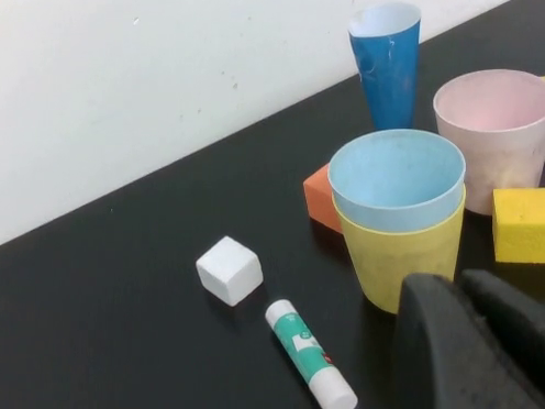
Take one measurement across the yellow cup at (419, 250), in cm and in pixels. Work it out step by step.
Actual span ≈ 6.8 cm
Edge pixels: (353, 261), (458, 245)
Span in pixels = √((458 - 353)² + (261 - 245)²) = 106 px
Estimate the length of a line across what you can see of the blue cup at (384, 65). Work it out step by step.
Actual span ≈ 4.5 cm
Edge pixels: (357, 64), (415, 67)
Span in pixels = √((415 - 357)² + (67 - 64)²) = 58 px
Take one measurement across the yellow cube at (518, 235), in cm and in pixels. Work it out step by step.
Actual span ≈ 5.2 cm
Edge pixels: (518, 188), (518, 262)
Span in pixels = 262 - 188 = 74 px
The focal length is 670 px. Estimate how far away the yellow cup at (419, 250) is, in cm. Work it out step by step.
Depth = focal length × actual span / span in pixels = 670 × 6.8 / 106 = 43.0 cm
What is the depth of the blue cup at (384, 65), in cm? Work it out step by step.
Depth = focal length × actual span / span in pixels = 670 × 4.5 / 58 = 52.0 cm
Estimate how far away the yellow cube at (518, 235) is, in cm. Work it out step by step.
Depth = focal length × actual span / span in pixels = 670 × 5.2 / 74 = 47.1 cm
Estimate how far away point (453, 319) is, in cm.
9.5
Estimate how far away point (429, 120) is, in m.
0.65
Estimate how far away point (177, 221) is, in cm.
60.7
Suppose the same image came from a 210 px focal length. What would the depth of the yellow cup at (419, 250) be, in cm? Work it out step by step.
Depth = focal length × actual span / span in pixels = 210 × 6.8 / 106 = 13.5 cm
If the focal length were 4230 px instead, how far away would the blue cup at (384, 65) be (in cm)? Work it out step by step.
Depth = focal length × actual span / span in pixels = 4230 × 4.5 / 58 = 328.2 cm
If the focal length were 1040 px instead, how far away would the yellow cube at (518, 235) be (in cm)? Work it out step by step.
Depth = focal length × actual span / span in pixels = 1040 × 5.2 / 74 = 73.1 cm
